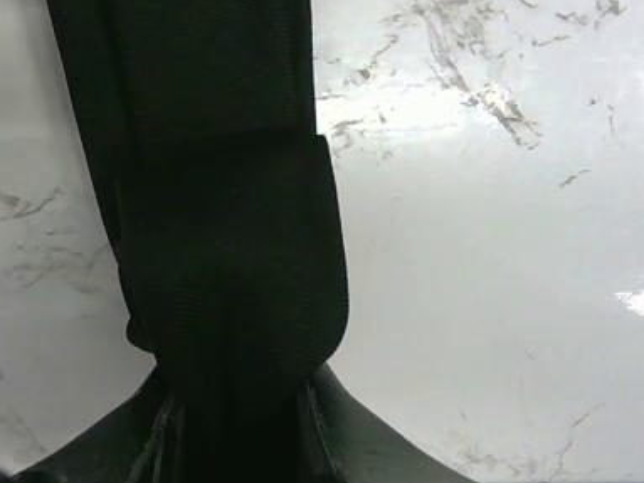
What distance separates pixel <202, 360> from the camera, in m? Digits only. 0.108
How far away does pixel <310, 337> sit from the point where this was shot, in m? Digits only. 0.112
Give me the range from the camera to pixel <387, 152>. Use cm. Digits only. 14.1
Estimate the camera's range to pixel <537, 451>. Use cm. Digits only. 18.7
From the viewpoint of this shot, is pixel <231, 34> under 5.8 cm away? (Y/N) N
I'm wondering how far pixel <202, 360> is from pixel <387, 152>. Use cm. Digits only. 6.1
